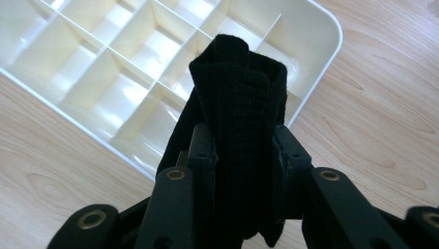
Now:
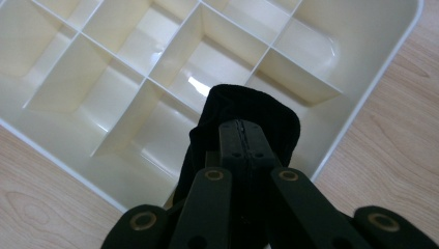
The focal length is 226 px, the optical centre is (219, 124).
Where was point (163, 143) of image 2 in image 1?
[163, 135]
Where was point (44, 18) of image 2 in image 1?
[72, 34]
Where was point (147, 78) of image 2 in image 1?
[157, 81]
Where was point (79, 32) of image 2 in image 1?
[106, 47]
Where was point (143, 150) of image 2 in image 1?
[148, 141]
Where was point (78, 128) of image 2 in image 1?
[95, 120]
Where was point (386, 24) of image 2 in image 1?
[325, 50]
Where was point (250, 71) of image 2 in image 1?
hidden
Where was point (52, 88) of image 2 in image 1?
[81, 87]
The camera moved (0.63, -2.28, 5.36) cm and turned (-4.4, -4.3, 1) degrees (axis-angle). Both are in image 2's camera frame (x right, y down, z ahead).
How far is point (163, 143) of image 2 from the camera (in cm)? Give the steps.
In image 1: (163, 135)
Lens distortion: small
With the camera's turn undone = (163, 135) rotated by (4.4, 4.3, -1) degrees = (181, 118)
Shift in y = 118 − 143 = -25 px
Pixels from centre = 118 − 124 = -6 px
Depth = (focal length × move down − pixels from centre × move ahead) ÷ shift = (226 × (-2.28) − (-6) × 5.36) ÷ (-25) = (-515.28 − (-32.16)) ÷ (-25) = -483.12 ÷ (-25) = 19.3 cm
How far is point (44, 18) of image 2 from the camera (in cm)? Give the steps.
In image 1: (72, 34)
Lens distortion: small
With the camera's turn undone = (72, 34) rotated by (4.4, 4.3, -1) degrees = (89, 20)
Shift in x = 89 − 44 = 45 px
Pixels from centre = 89 − 219 = -130 px
Depth = (focal length × move right − pixels from centre × move ahead) ÷ shift = (226 × 0.63 − (-130) × 5.36) ÷ 45 = (142.38 − (-696.8)) ÷ 45 = 839.18 ÷ 45 = 18.6 cm
